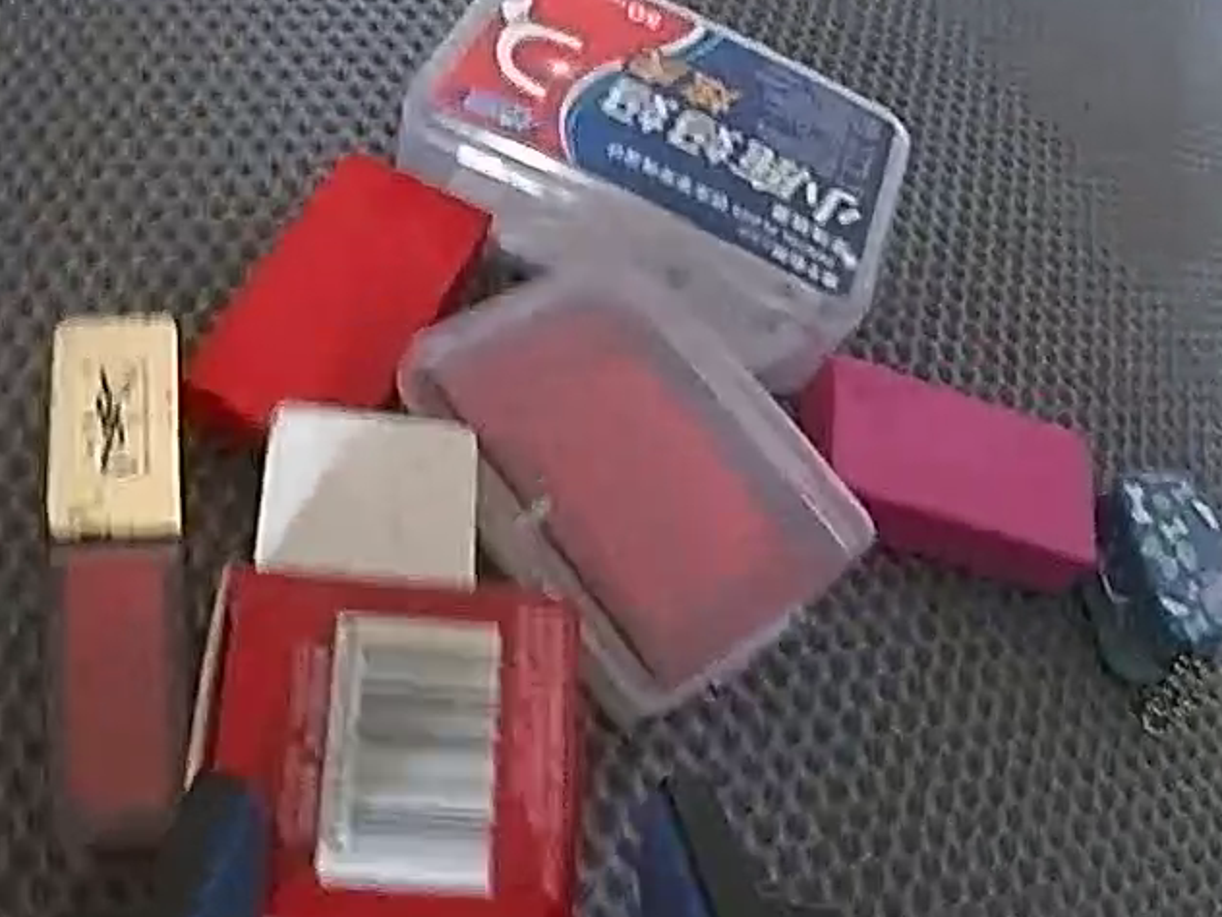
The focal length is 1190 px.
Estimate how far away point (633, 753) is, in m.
0.187
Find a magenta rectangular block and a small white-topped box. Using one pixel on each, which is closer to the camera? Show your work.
Magenta rectangular block: at (956, 469), depth ≈ 20.6 cm
Small white-topped box: at (370, 492), depth ≈ 16.5 cm
Depths: 16.5 < 20.6
Closer: small white-topped box
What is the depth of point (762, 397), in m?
0.195
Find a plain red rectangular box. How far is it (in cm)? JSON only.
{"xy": [337, 295], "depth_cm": 19.5}
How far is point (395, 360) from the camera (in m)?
0.191
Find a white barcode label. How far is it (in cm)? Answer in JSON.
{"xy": [405, 778], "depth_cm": 13.2}
